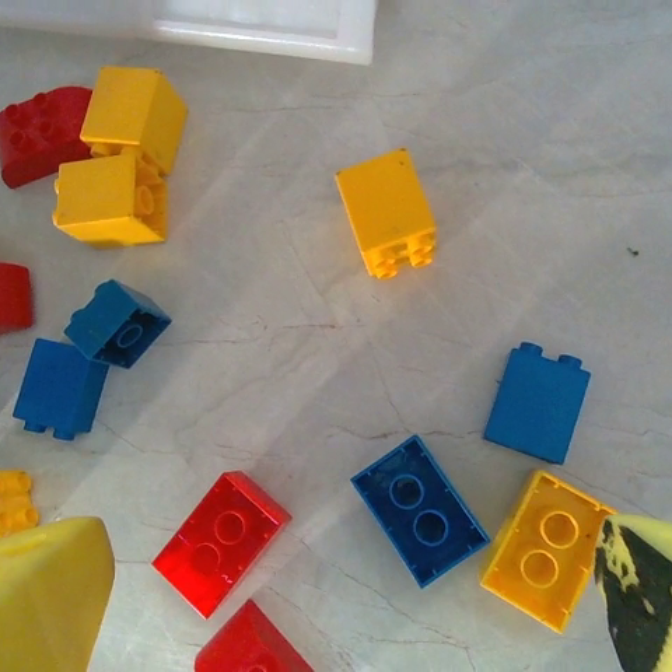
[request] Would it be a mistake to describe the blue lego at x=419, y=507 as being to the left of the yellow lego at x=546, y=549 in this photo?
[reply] no
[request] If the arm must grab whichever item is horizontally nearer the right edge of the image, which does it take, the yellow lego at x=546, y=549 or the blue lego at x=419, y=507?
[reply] the yellow lego
